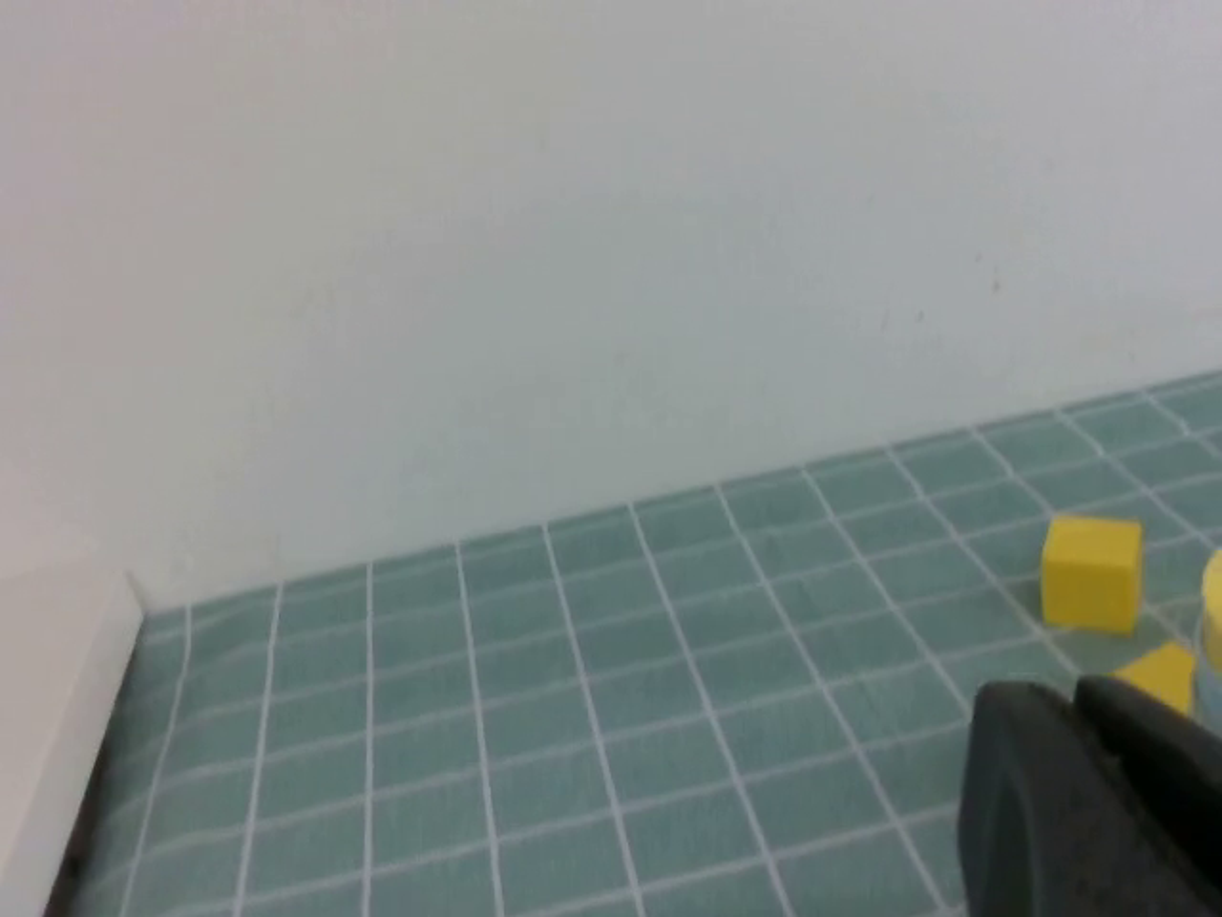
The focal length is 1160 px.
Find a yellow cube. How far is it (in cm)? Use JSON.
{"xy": [1093, 554], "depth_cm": 51.9}
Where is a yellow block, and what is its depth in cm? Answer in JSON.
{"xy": [1159, 673], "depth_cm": 43.9}
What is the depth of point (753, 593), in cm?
60.4
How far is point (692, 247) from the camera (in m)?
0.638
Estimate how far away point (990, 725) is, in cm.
10.8
